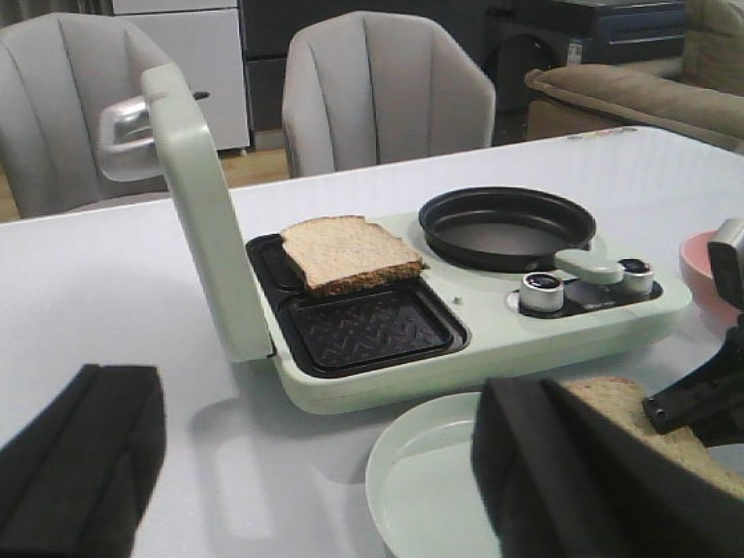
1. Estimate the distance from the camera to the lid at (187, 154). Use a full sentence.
The distance from the camera to the lid at (187, 154) is 0.342 meters.
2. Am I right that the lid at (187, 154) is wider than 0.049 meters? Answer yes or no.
No.
